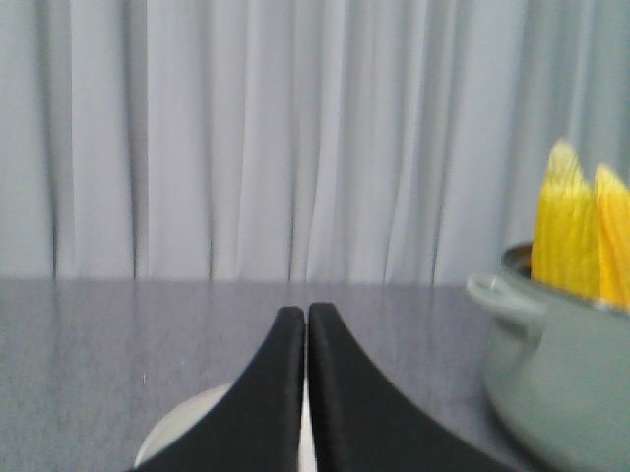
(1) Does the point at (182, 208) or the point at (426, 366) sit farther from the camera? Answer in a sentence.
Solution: Between the point at (182, 208) and the point at (426, 366), the greater distance from the camera belongs to the point at (182, 208).
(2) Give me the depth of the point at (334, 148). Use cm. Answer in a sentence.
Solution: The point at (334, 148) has a depth from the camera of 76.1 cm.
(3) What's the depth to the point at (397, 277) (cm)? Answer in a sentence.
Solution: From the lens, the point at (397, 277) is about 81.7 cm away.
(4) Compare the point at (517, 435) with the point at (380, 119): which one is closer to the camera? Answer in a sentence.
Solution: Of the point at (517, 435) and the point at (380, 119), nearest the camera position is the point at (517, 435).
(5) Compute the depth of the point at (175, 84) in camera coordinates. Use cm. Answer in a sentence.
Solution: The estimated depth of the point at (175, 84) from the camera is 73.5 cm.
